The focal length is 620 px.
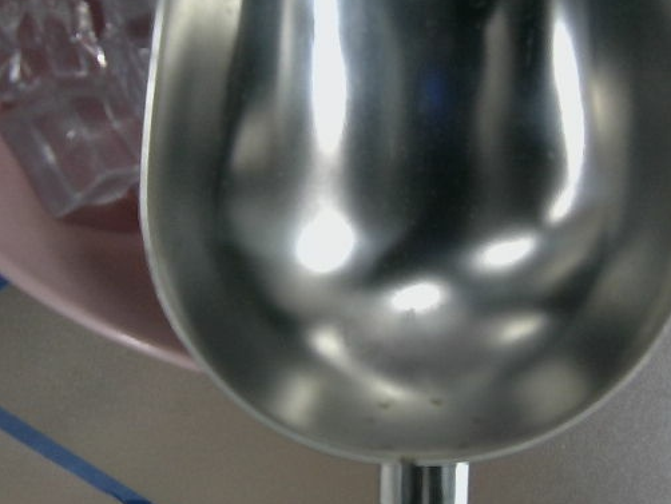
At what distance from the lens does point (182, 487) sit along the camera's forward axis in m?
0.268

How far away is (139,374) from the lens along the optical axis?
238 mm

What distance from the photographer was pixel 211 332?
12.7 cm

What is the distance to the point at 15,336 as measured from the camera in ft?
0.737

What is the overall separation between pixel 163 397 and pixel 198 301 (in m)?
0.132

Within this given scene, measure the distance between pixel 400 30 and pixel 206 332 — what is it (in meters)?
0.070

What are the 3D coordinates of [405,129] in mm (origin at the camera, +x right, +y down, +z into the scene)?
(13, -23, 118)

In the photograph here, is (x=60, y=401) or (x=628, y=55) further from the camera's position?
(x=60, y=401)

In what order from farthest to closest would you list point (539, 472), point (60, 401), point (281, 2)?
point (539, 472), point (60, 401), point (281, 2)

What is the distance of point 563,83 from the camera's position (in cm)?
12.4

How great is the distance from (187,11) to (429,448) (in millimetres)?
97

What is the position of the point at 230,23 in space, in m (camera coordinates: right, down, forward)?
(-0.020, -0.044, 0.121)

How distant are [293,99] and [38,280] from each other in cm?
6.7

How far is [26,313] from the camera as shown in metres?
0.221

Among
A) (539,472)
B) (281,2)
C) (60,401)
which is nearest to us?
(281,2)

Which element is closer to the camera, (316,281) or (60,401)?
(316,281)

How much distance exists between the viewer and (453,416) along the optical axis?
0.116m

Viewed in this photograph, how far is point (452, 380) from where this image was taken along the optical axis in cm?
11.7

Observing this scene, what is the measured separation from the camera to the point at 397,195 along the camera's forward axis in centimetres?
11.9

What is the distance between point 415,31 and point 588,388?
7.9 centimetres

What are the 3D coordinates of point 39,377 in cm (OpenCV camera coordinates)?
(-11.0, 4.7, 23.4)

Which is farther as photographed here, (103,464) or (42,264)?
(103,464)

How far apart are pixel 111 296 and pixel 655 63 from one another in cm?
12.9
